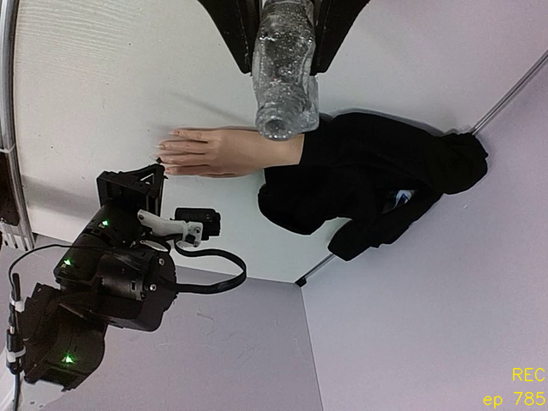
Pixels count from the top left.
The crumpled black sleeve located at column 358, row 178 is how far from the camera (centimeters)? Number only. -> 43.1
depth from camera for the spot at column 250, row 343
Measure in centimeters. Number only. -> 68.0
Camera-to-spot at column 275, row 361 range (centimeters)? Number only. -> 68.1
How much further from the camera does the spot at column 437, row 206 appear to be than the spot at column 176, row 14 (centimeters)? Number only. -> 28.0
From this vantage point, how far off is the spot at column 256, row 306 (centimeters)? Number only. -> 75.6
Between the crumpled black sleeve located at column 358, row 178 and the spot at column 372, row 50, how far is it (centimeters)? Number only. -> 19.0
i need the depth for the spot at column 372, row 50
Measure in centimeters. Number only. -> 32.1
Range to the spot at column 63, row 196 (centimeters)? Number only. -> 42.5
